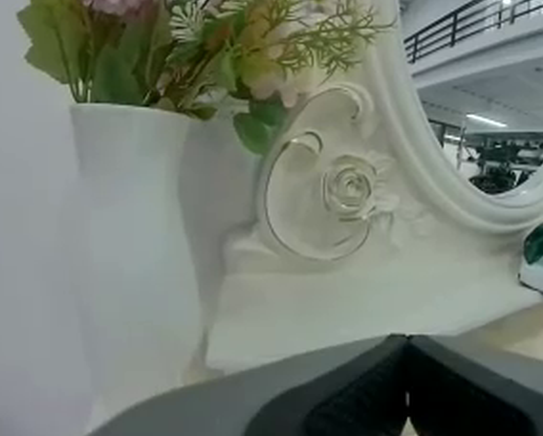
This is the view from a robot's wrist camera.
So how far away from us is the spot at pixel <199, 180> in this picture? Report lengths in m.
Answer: 0.317
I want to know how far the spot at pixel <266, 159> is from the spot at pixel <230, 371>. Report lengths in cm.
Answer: 19.2
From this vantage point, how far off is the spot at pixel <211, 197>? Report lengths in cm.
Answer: 32.0
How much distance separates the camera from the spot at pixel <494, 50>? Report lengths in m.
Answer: 2.480
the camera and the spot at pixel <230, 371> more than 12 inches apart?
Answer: no
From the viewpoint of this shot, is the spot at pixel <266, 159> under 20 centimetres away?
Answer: no
